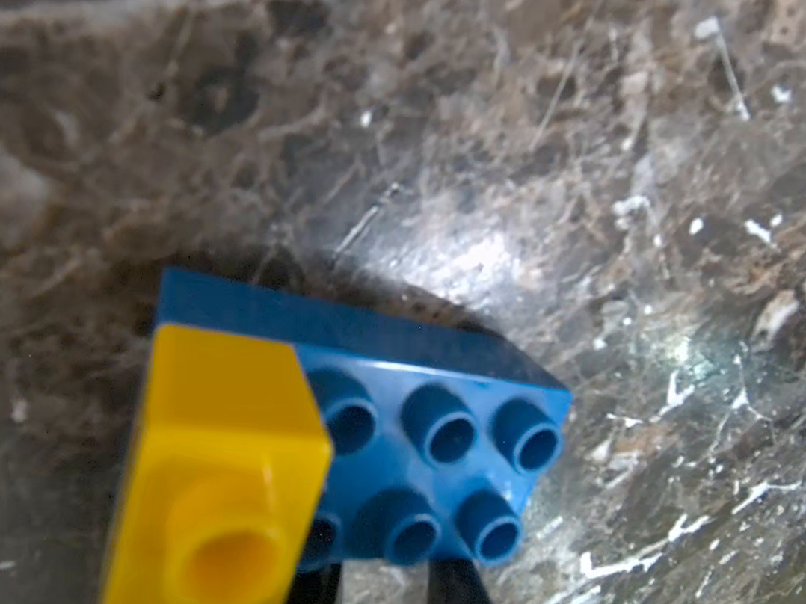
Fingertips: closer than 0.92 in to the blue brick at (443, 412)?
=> nope
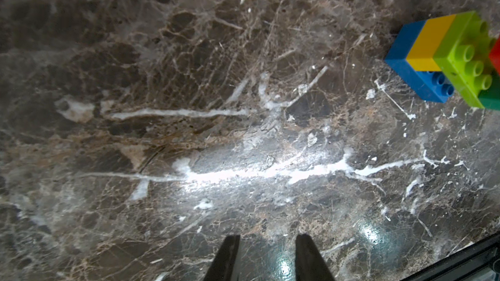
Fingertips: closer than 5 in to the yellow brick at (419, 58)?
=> nope
